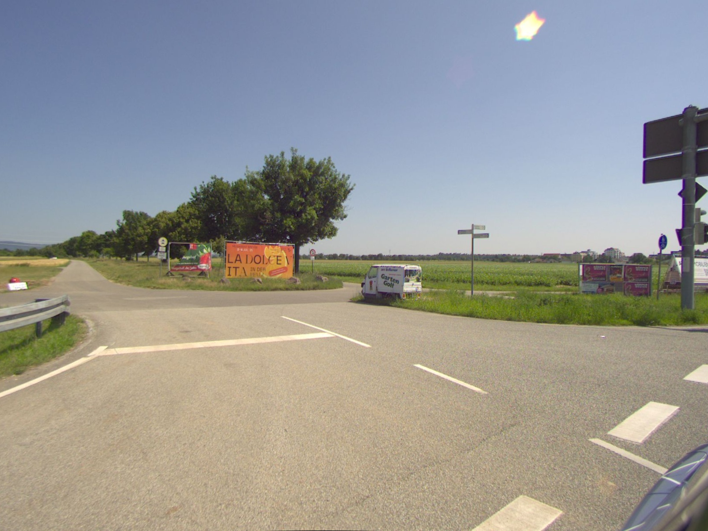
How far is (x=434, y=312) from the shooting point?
14.6 metres

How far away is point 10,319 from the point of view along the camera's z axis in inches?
236

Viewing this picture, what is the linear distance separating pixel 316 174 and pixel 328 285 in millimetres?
12623

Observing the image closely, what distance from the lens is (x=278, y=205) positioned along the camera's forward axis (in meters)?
38.2

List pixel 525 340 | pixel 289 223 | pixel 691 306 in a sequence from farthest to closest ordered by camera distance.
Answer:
pixel 289 223 > pixel 691 306 > pixel 525 340

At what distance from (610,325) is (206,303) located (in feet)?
41.6

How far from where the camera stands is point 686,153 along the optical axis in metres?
15.2

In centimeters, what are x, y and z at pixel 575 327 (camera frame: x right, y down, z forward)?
(548, 148, 1136)

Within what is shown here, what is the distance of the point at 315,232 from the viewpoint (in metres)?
37.6

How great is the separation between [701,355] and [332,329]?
259 inches

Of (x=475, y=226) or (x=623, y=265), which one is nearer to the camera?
(x=475, y=226)

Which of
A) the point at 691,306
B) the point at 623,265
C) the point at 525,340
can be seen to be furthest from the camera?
the point at 623,265

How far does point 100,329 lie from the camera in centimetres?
895

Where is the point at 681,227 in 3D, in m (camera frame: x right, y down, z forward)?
(10.48, -1.20, 14.92)

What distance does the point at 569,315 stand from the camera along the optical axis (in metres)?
12.6

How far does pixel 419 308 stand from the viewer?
50.5ft

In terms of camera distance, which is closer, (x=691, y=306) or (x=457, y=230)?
(x=691, y=306)

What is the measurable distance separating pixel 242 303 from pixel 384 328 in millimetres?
7284

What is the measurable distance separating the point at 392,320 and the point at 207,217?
173ft

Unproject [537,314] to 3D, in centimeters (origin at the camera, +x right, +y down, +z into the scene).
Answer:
(515, 134, 1284)

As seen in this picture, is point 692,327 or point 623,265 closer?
point 692,327

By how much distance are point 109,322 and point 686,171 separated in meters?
17.9

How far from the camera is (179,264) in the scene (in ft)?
101
